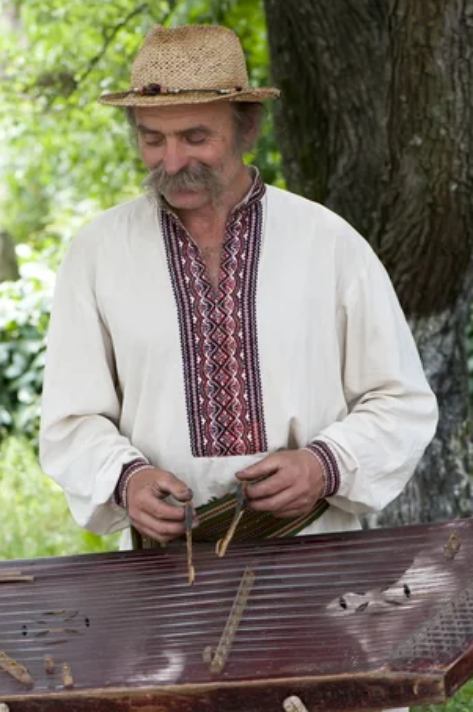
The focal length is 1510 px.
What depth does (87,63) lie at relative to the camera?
8150mm

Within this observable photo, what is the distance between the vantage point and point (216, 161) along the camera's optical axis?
10.2 feet

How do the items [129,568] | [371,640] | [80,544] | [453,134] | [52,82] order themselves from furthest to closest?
1. [52,82]
2. [80,544]
3. [453,134]
4. [129,568]
5. [371,640]

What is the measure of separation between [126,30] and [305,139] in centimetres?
284

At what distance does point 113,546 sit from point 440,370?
1.94 meters

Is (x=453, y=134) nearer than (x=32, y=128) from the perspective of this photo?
Yes

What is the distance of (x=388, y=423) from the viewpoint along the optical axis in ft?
10.4

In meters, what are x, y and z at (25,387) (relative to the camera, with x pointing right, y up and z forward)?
(-1.18, -0.18, 8.43)

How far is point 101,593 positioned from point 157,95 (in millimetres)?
1012

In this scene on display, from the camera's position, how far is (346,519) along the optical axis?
3.31 meters

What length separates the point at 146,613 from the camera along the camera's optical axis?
2653 mm

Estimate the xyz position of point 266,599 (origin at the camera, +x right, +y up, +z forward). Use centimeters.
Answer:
(5, -43, 267)

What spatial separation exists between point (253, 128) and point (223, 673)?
1.40m

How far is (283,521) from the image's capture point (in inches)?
123

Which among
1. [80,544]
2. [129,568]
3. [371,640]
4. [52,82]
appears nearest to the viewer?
[371,640]

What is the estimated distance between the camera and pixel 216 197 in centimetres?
315

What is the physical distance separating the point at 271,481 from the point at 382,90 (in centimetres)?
292

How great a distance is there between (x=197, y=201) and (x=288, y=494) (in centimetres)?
64

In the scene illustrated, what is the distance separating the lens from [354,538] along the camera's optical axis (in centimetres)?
299

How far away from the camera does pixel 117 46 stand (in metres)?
8.64

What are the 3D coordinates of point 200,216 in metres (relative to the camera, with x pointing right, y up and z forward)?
(-0.08, 0.30, 3.24)

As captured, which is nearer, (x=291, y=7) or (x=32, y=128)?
(x=291, y=7)

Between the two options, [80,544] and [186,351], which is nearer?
[186,351]
